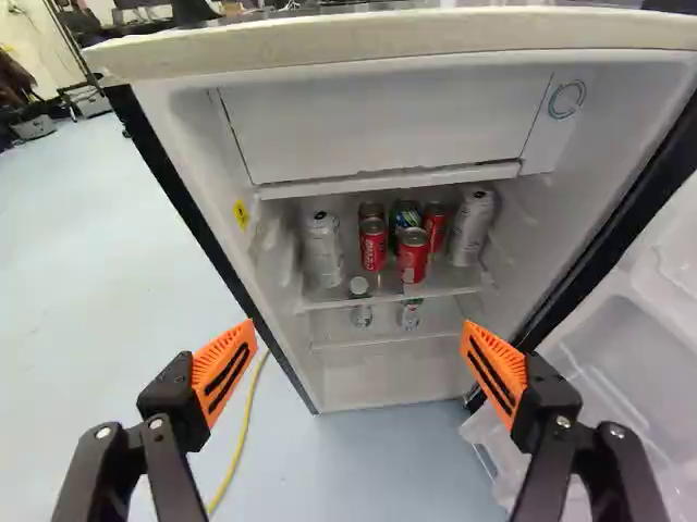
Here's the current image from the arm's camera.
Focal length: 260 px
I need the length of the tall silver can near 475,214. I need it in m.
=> It's about 0.159 meters long.
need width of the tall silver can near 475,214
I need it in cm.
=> Somewhere near 6.3 centimeters.
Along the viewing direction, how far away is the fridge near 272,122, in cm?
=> I'd say 26.0 centimeters.
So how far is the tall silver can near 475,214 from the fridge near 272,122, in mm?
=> It comes to 351 millimeters.
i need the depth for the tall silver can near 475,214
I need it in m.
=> That's 0.453 meters.
